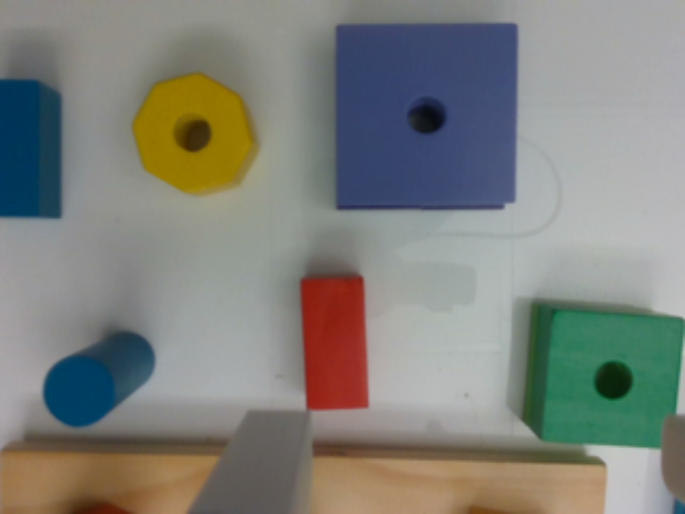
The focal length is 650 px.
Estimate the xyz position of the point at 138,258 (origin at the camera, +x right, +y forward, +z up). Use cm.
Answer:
(-10.0, 32.0, -0.2)

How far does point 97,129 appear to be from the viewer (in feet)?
1.040

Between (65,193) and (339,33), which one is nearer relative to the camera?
(339,33)

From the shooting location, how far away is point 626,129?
1.054 ft

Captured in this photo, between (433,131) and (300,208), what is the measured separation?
0.074 meters

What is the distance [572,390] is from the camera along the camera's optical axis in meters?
0.296

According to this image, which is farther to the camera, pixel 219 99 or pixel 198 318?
pixel 198 318

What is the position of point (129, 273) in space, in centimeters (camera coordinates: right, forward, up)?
(-10.4, 32.0, -0.9)

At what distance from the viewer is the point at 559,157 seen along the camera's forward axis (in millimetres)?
321

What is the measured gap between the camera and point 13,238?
31.9 cm

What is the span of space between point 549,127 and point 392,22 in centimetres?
9.1

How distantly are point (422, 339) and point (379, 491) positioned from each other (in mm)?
74

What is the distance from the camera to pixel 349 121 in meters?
0.290

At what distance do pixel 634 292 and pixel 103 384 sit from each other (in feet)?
0.814

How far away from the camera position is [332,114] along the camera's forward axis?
319 mm

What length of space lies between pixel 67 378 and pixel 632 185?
27.0 centimetres

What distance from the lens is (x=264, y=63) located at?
0.317 metres

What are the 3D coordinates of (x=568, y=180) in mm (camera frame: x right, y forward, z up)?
(109, 322, 36)

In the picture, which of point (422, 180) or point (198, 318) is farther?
point (198, 318)

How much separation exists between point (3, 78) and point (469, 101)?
22.0cm

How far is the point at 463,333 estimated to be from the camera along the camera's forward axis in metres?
0.324
